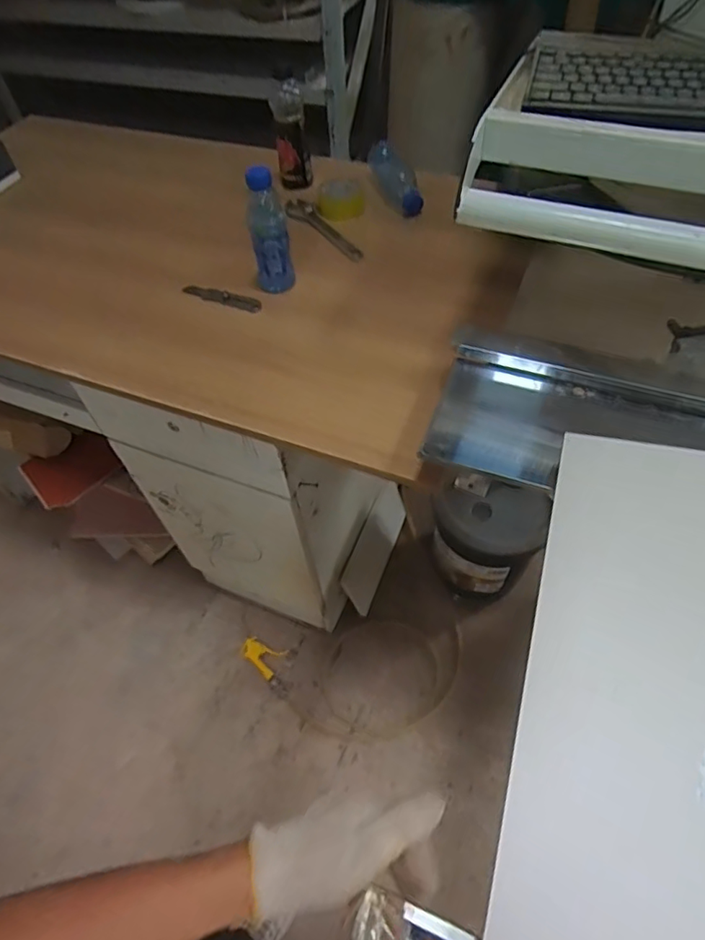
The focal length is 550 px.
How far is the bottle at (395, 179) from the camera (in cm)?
111.9
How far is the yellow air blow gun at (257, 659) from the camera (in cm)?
155.8
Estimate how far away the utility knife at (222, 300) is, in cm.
97.0
